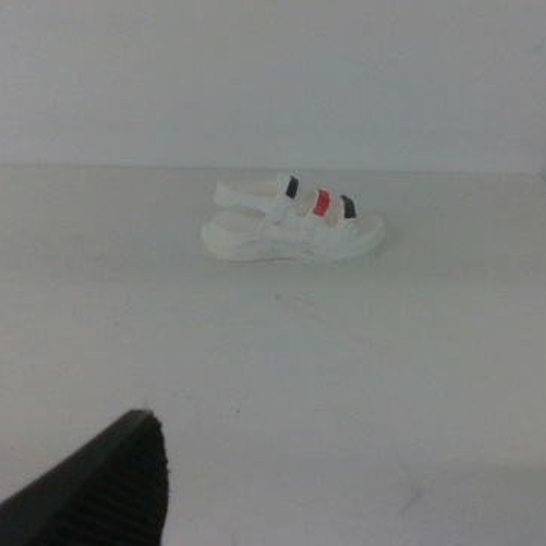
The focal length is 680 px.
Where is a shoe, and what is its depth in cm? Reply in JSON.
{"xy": [293, 223], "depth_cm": 47.2}
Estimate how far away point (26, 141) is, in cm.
62.8
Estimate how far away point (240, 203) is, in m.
0.492
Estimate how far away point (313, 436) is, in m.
0.339
